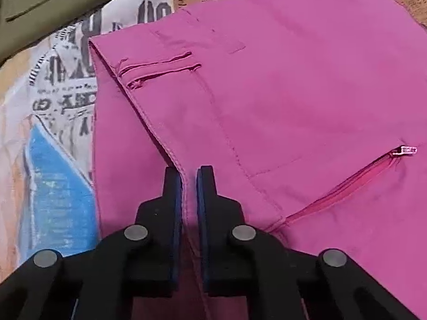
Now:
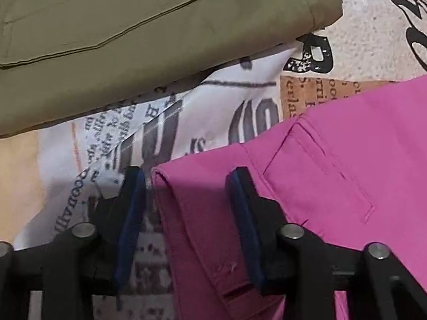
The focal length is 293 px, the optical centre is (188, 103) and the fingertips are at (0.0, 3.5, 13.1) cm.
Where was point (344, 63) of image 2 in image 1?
out of view
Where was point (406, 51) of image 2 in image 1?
out of view
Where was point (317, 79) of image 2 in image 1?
out of view
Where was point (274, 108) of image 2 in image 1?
[168, 7]
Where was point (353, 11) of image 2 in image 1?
out of view
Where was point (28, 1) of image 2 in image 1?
out of view
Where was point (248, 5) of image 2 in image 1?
out of view
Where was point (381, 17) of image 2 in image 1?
out of view
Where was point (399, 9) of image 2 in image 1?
out of view
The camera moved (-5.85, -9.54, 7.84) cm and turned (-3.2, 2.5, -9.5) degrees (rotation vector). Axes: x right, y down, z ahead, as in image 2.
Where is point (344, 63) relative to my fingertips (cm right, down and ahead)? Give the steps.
Match in image 1: out of view, so can't triangulate
Estimated depth: about 17.0 cm
Right of the camera: about 10.2 cm
Down from the camera: about -2.5 cm
Offset = (right, down, depth) - fingertips = (10.2, -2.5, 17.0) - (0.0, 3.5, 13.1) = (10.2, -6.0, 3.9) cm
Between the fingers? no
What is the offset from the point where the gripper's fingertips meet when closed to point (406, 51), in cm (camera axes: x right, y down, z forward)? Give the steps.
Match in image 1: out of view, so can't triangulate
Estimated depth: about 18.0 cm
Right of the camera: about 17.2 cm
Down from the camera: about -4.0 cm
Offset = (right, down, depth) - fingertips = (17.2, -4.0, 18.0) - (0.0, 3.5, 13.1) = (17.2, -7.5, 4.9) cm
Between the fingers? no
